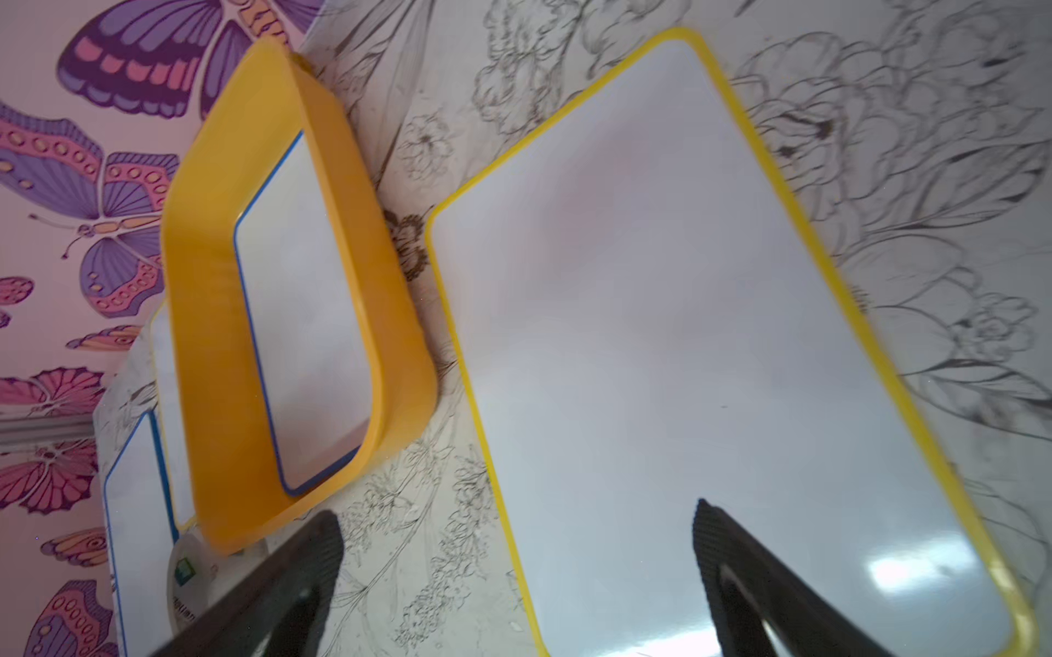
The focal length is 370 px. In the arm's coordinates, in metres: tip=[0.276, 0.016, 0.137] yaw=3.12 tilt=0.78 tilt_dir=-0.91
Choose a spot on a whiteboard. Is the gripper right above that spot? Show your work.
Whiteboard: pixel (666, 363)
Spot straight below the gripper: (641, 445)
Gap right in the picture ~ 0.014 m
Gap up in the picture ~ 0.041 m
Picture right, in the arm's axes = (cos(yaw), sin(yaw)) = (cos(3.12), sin(3.12)) = (-1.000, 0.022)
Picture up, in the arm's axes = (-sin(yaw), cos(yaw)) = (-0.022, -1.000)
Move = gap right * picture right + gap up * picture up = 0.014 * (-1.000, 0.022) + 0.041 * (-0.022, -1.000) = (-0.015, -0.041) m
Target = tip + move = (0.276, 0.016) + (-0.015, -0.041) = (0.261, -0.025) m
Distance to move = sqrt((-0.015)**2 + (-0.041)**2) = 0.044 m
Lined up (within 0.02 m)? 0.044 >= 0.02, so no
